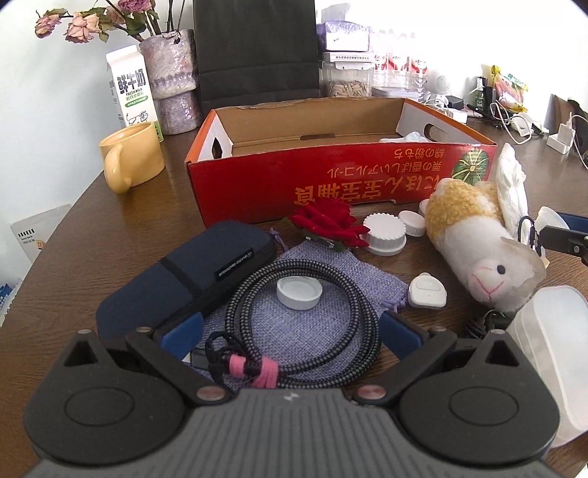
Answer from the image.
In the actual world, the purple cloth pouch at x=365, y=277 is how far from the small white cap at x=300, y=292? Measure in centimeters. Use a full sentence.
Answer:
The actual distance between the purple cloth pouch at x=365, y=277 and the small white cap at x=300, y=292 is close to 5.0 centimeters.
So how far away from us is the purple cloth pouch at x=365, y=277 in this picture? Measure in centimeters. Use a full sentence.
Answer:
The depth of the purple cloth pouch at x=365, y=277 is 18.8 centimeters.
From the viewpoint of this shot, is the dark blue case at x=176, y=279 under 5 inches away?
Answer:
nope
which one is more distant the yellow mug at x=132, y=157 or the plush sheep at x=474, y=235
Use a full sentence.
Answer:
Comparing the yellow mug at x=132, y=157 with the plush sheep at x=474, y=235, the object at greater depth is the yellow mug.
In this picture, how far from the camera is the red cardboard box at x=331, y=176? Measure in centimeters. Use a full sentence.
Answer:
From the lens, the red cardboard box at x=331, y=176 is about 23.2 centimeters away.
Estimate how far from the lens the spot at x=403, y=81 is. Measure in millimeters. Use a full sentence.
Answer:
The spot at x=403, y=81 is at a depth of 576 millimeters.
